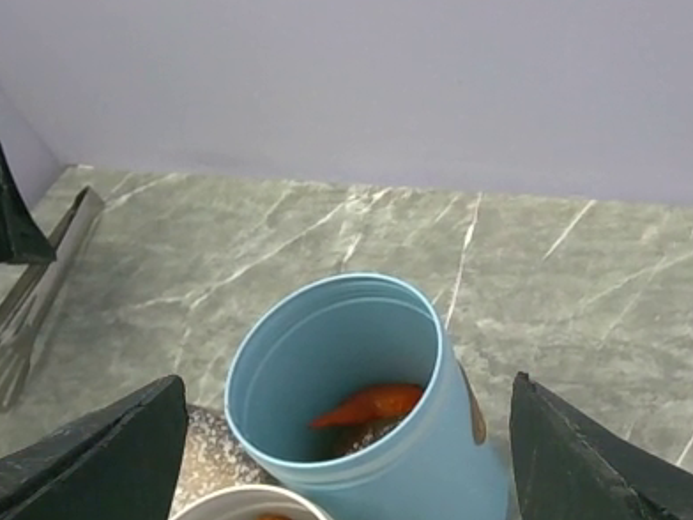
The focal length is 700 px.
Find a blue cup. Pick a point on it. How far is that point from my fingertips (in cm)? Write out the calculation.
Where the fingertips would meet: at (343, 395), depth ~ 14.9 cm
Blue cup: at (419, 497), depth ~ 32.1 cm
Forward = object depth - fingertip depth = 32.1 - 14.9 = 17.2 cm
Right of the fingertips ~ 2.9 cm
Down from the fingertips ~ 6.9 cm
Straight-line distance = sqrt(forward**2 + right**2 + down**2) = sqrt(17.2**2 + 2.9**2 + 6.9**2) = 18.8 cm
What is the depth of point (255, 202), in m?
0.669
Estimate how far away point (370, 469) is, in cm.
29.0
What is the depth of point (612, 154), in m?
0.496
